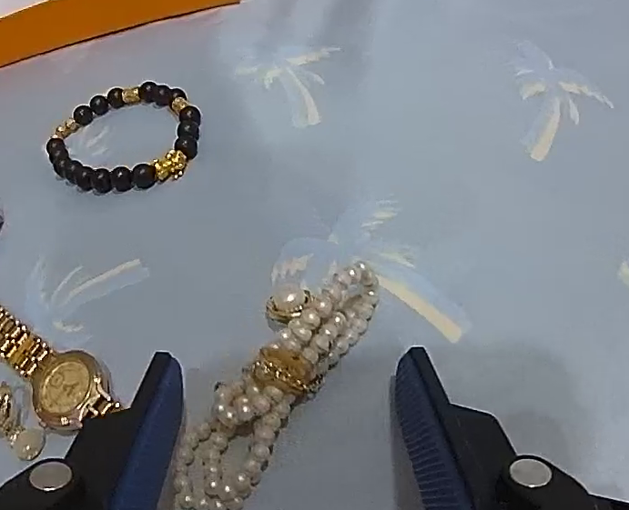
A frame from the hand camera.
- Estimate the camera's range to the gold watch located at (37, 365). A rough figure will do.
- 0.14 m.
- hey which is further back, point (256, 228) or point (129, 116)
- Point (129, 116).
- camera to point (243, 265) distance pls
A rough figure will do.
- 0.16 m.
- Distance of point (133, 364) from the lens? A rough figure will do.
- 0.14 m.
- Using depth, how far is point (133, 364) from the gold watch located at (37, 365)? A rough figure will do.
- 0.03 m.
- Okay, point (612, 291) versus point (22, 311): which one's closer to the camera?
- Point (612, 291).
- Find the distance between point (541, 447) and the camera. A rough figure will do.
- 0.11 m.
